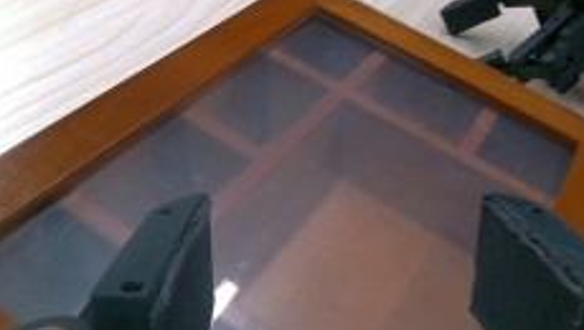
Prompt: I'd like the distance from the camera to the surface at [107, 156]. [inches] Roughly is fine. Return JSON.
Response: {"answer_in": 8}

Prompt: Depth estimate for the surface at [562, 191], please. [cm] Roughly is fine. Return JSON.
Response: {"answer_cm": 24}

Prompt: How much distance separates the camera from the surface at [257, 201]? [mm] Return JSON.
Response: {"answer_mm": 212}

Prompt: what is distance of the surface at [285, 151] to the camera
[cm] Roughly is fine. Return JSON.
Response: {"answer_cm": 23}

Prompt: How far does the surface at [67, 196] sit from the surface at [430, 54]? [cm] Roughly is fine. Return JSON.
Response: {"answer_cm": 20}

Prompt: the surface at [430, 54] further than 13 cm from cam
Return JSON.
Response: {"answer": true}

